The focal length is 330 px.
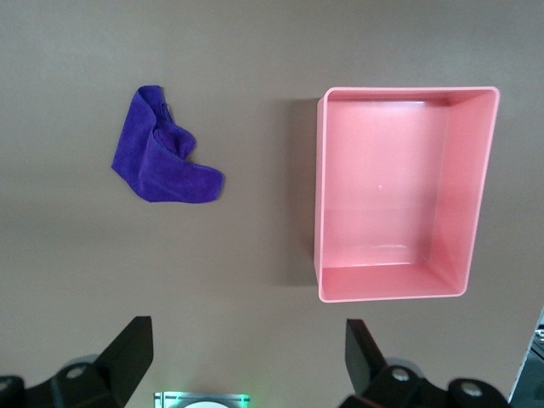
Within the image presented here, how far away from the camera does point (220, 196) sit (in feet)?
1.850

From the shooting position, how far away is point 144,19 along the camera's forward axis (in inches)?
19.01

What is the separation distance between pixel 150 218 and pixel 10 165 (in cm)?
23.5

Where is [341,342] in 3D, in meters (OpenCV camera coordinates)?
(0.135, 0.275, 0.659)

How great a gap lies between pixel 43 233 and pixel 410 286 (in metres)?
0.631

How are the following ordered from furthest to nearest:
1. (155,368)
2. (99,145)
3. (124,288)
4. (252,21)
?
1. (155,368)
2. (124,288)
3. (99,145)
4. (252,21)

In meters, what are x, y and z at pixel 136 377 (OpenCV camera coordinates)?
(-0.056, 0.070, 0.133)

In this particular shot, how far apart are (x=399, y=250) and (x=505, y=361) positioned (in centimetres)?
37.4

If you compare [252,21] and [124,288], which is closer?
[252,21]

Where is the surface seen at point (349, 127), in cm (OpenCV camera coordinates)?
(12.4, -12.9, 54.0)

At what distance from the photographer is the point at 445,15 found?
1.650ft

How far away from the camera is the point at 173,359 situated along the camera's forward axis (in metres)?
0.649

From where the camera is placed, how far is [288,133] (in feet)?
1.769

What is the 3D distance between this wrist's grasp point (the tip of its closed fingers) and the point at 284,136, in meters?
0.416

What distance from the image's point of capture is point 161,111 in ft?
1.684

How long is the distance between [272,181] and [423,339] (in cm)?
45.5

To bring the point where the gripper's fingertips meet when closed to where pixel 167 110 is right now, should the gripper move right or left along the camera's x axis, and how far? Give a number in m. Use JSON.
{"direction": "left", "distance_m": 0.158}

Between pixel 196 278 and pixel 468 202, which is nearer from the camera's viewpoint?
pixel 468 202

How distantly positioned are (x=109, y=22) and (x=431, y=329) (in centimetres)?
78.8

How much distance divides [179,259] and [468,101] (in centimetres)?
54.0

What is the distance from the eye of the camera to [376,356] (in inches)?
4.55

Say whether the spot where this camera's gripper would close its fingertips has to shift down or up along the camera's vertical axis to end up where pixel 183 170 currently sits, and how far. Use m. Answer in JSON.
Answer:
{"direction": "up", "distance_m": 0.115}

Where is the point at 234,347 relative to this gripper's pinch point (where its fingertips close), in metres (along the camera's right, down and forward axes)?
(-0.068, 0.221, 0.485)

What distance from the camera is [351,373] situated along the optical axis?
0.447 feet

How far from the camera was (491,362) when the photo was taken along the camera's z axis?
0.693 meters

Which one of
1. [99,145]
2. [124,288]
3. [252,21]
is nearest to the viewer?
[252,21]
